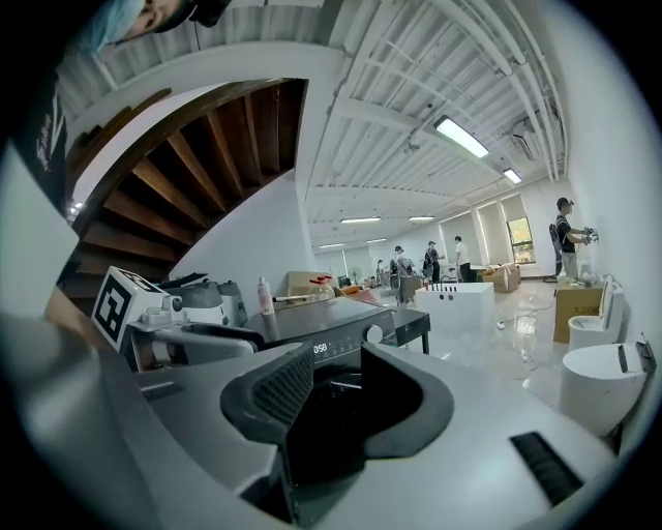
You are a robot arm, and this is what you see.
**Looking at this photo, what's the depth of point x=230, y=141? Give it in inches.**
roughly 38.5in

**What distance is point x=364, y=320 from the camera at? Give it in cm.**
roughly 51.5cm

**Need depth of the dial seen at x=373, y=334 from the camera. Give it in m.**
roughly 0.493m

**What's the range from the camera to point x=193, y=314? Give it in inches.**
roughly 19.8in

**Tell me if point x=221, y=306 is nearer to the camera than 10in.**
no

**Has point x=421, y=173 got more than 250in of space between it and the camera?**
no

